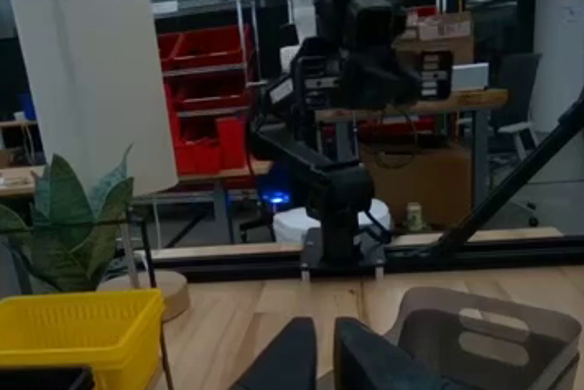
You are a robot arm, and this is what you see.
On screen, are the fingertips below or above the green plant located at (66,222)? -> below
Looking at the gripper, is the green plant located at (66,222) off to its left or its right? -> left
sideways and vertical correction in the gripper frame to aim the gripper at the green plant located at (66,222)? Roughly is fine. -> 21 centimetres to the left / 8 centimetres down
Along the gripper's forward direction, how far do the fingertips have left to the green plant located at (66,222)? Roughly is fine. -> 37 centimetres
